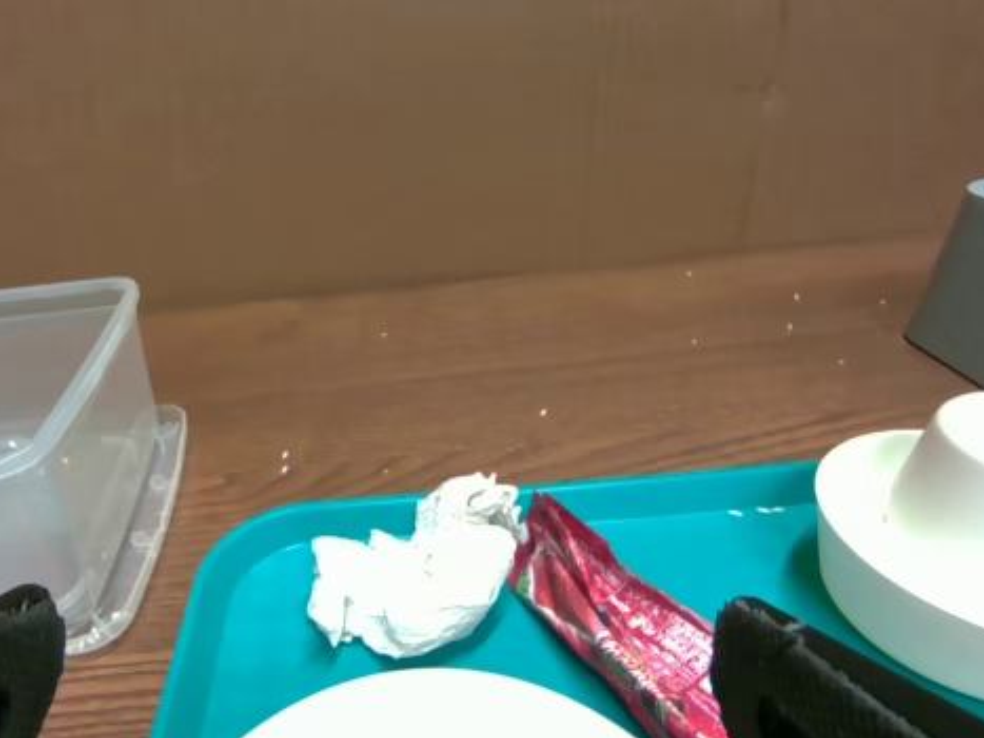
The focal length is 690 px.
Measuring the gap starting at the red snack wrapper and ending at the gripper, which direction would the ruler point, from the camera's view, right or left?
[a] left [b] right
[a]
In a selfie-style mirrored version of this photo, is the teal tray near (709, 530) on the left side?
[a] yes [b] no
[a]
